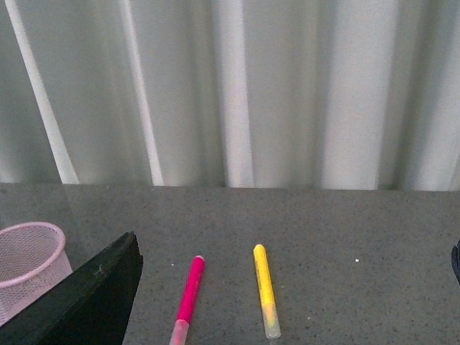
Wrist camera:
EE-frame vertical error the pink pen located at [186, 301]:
Down by 285 millimeters
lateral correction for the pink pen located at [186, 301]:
Left by 92 millimeters
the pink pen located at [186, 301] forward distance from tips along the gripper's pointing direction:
218 millimeters
